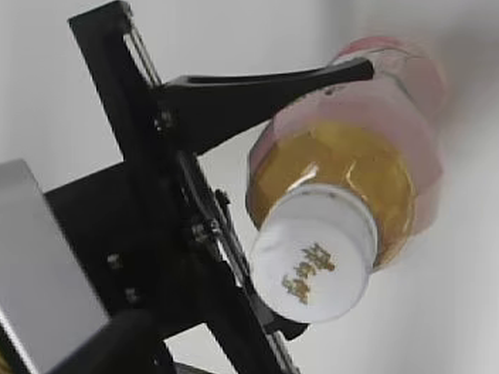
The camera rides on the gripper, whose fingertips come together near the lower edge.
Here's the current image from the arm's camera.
1. Forward distance along the approach axis, fingertips to the cap at column 315, row 264?
~4.8 centimetres
2. How far left or right should I steer the arm to line up with the cap at column 315, row 264?
0.4 centimetres left
